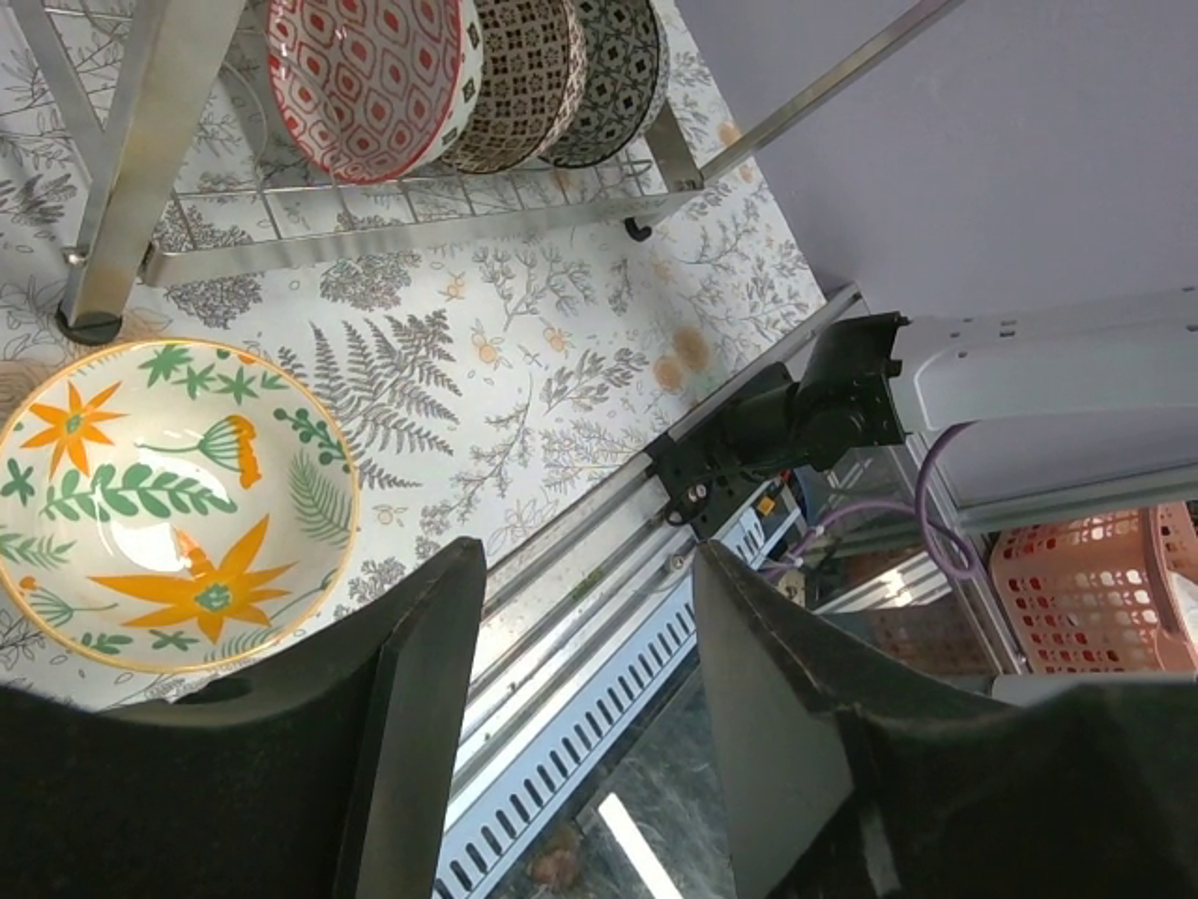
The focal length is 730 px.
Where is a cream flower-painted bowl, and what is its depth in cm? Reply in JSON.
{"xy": [180, 482], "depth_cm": 30.2}
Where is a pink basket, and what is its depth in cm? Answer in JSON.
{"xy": [1082, 585], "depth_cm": 75.3}
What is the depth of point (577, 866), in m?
0.400
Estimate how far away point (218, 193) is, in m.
0.361
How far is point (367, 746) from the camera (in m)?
0.076
